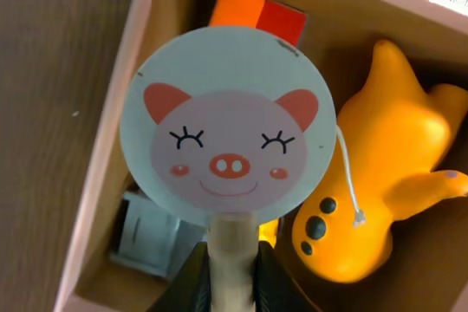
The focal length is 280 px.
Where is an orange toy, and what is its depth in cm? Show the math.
Pixel: (399, 121)
Edges: (337, 281), (442, 84)
Apparent size = √((442 − 337)² + (281 − 84)²) = 223 px
Real size ≈ 12.9 cm
Depth = focal length × real size / apparent size = 280 × 12.9 / 223 = 16.2 cm
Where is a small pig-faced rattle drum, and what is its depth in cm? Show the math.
Pixel: (230, 129)
Edges: (157, 203), (330, 96)
Apparent size = √((330 − 157)² + (203 − 96)²) = 203 px
Real size ≈ 5.6 cm
Depth = focal length × real size / apparent size = 280 × 5.6 / 203 = 7.7 cm
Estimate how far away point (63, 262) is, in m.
0.255
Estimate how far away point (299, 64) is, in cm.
7.0
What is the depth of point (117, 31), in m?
0.210
